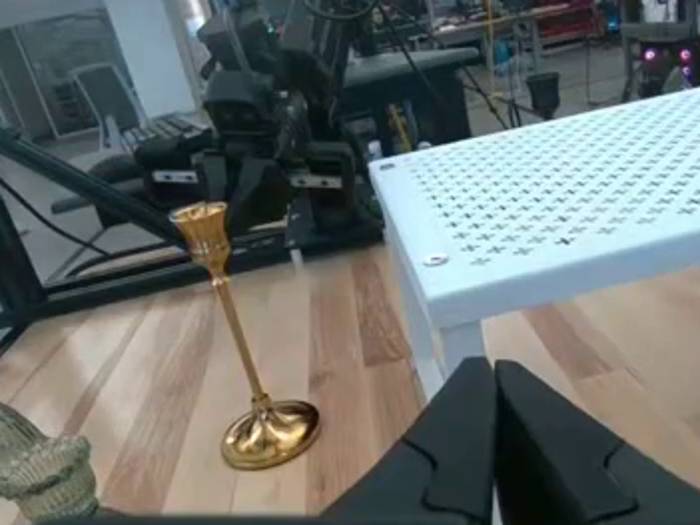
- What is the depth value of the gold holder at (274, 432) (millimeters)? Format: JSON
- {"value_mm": 419}
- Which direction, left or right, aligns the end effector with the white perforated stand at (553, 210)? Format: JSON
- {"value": "right"}
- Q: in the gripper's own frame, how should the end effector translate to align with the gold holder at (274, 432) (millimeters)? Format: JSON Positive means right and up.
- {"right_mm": -113, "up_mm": -186}
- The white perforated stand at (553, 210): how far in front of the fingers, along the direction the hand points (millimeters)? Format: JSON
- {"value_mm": 168}
